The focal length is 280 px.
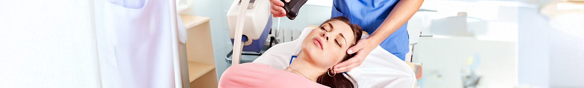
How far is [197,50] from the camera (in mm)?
1404

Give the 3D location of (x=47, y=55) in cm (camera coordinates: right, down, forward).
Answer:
(-59, 3, 67)

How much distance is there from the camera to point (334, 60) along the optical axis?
3.44 feet

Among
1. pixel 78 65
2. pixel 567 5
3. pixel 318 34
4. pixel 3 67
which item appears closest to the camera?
pixel 3 67

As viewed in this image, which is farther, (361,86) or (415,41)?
(415,41)

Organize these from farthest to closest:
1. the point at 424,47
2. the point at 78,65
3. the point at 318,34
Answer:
the point at 424,47, the point at 318,34, the point at 78,65

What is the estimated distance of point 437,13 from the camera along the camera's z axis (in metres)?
1.77

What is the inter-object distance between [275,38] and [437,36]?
1.08m

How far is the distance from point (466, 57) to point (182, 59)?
169cm

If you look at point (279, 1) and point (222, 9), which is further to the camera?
point (222, 9)

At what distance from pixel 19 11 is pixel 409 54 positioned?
1620 mm

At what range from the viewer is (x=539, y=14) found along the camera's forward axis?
1.52m

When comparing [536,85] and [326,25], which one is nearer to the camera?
[326,25]

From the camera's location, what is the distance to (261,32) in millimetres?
1661

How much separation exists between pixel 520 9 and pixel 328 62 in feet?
4.27

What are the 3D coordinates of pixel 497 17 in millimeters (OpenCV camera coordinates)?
(1223, -159, 1643)

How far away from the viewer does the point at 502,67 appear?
1.69 metres

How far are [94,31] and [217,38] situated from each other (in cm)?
134

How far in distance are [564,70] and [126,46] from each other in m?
2.13

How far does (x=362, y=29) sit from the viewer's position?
118 centimetres

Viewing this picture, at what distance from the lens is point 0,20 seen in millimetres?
570

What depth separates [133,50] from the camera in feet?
2.87

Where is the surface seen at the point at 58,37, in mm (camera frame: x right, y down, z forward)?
(-567, -16, 677)
